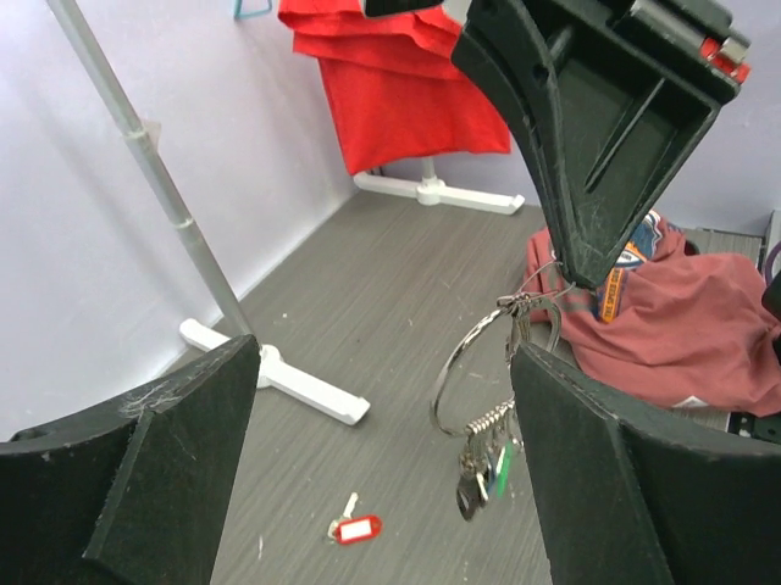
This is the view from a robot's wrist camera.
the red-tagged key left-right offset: Left: 3.9 centimeters
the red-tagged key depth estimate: 48.8 centimeters
